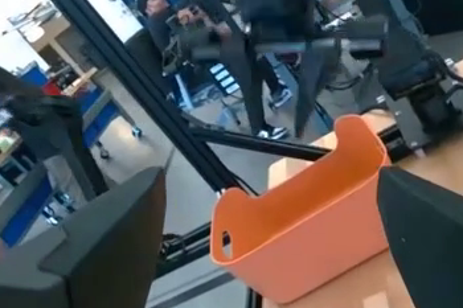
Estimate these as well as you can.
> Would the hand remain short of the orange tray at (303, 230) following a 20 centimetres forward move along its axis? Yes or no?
Yes
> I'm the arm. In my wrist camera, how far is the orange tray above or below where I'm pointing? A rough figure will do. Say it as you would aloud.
Down twenty-six centimetres
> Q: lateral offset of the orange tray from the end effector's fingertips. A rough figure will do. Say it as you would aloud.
Right seven centimetres
